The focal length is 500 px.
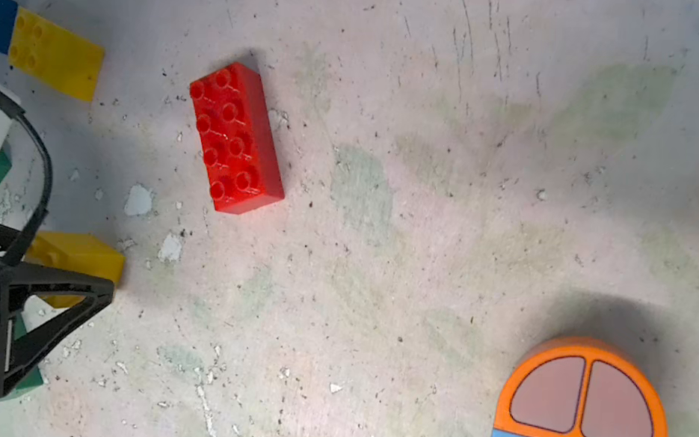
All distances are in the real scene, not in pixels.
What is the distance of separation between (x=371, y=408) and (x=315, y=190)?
4.34 inches

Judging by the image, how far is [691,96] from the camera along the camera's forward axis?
0.206 meters

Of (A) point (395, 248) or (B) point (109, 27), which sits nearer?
(A) point (395, 248)

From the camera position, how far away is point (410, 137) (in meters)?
0.254

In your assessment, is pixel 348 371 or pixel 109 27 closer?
pixel 348 371

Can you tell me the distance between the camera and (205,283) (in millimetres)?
300

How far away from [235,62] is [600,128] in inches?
7.02

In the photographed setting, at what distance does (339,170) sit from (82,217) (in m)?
0.185

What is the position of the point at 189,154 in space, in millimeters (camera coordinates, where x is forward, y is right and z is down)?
(311, -91, -32)

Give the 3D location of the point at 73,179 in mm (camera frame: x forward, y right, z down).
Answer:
(348, -177, -20)

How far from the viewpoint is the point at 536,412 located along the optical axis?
188 mm

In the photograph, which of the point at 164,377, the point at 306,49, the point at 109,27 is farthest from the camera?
the point at 109,27

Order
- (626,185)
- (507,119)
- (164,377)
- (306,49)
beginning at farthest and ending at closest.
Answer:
(164,377), (306,49), (507,119), (626,185)

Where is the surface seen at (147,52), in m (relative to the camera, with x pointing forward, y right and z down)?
(0.328, -0.118, -0.088)

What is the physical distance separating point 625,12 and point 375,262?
0.481 feet

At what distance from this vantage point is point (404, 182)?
254 mm

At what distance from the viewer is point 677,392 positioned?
195 mm

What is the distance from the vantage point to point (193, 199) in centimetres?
30.7

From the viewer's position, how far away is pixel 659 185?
0.207 metres

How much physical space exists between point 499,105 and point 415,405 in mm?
138

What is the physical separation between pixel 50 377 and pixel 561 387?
33.5 cm

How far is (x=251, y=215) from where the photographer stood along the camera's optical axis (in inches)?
11.40

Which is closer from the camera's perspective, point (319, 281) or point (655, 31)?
point (655, 31)
